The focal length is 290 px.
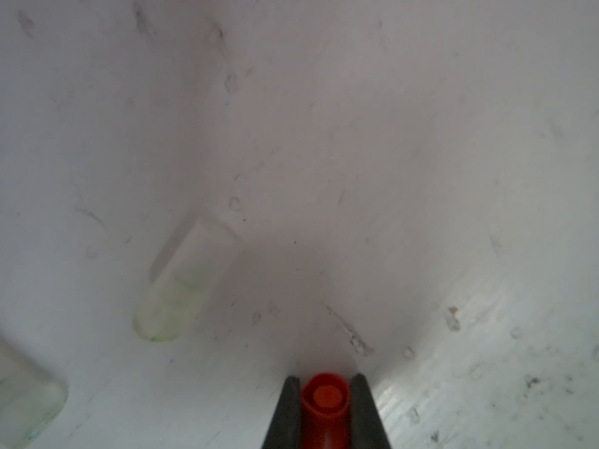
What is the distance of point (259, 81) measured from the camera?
0.09 meters

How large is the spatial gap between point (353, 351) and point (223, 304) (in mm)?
46

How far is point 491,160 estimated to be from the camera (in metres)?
0.08

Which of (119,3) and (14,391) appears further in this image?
(14,391)

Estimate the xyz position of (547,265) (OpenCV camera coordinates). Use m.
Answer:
(0.075, 0.012, 0.079)

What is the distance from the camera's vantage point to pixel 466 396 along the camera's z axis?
0.09 m

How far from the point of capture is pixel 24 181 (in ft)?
0.33

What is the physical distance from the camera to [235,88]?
0.285 ft

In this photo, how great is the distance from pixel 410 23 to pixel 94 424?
16.1 cm

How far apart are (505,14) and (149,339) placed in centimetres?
14.2

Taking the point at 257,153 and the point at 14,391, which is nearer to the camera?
the point at 257,153

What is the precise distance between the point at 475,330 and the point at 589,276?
0.120 ft

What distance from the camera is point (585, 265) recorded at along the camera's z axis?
0.08 metres

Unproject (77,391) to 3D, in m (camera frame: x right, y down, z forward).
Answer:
(-0.077, 0.055, 0.108)

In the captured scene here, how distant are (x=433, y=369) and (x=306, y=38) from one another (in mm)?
103

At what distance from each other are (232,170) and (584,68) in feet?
0.34

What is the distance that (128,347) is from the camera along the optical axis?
0.10m

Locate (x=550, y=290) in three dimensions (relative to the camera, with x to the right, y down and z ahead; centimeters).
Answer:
(7.7, 1.9, 8.0)

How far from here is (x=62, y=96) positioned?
9.4 centimetres

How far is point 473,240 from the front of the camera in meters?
0.08
